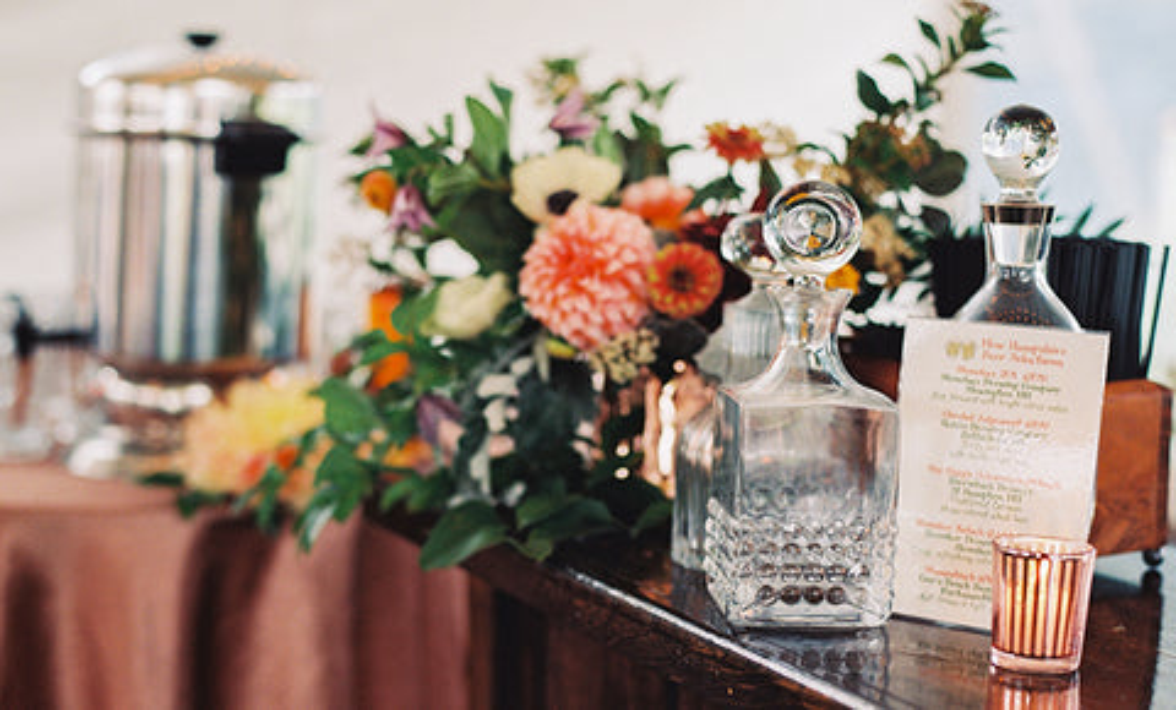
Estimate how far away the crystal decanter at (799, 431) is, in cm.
65.4
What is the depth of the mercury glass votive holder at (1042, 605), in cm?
59.9
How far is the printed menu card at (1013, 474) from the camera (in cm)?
66.0
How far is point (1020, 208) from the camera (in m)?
0.660
